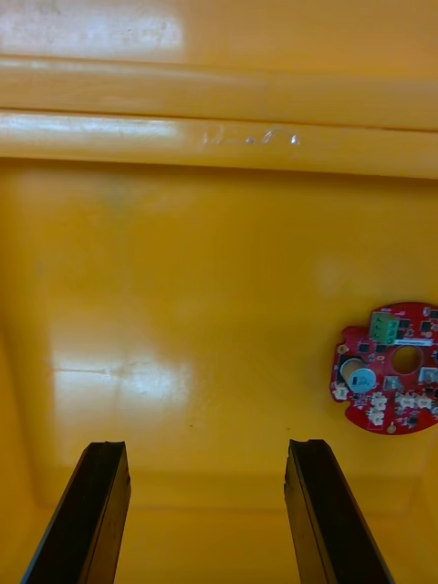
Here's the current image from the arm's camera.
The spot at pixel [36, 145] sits 4.8 in from the camera.
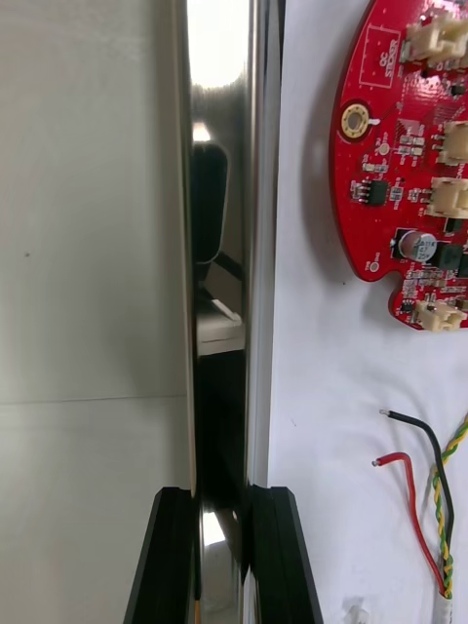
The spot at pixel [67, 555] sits 5.4 in from the camera.
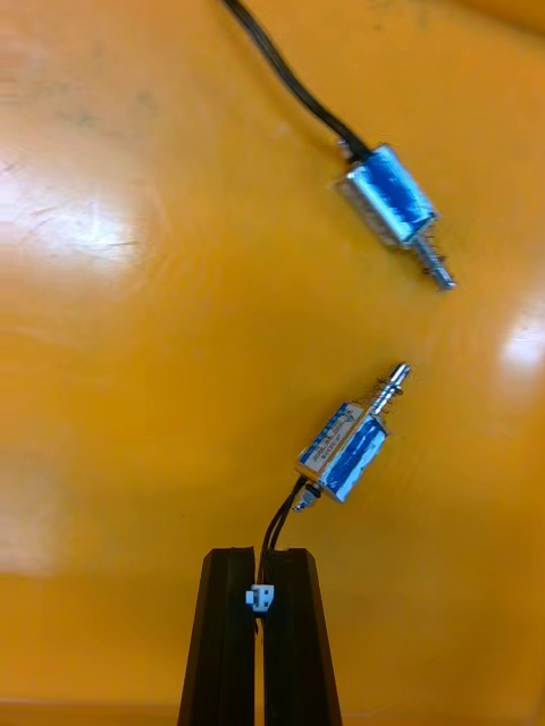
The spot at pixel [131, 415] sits 5.8 in from the camera.
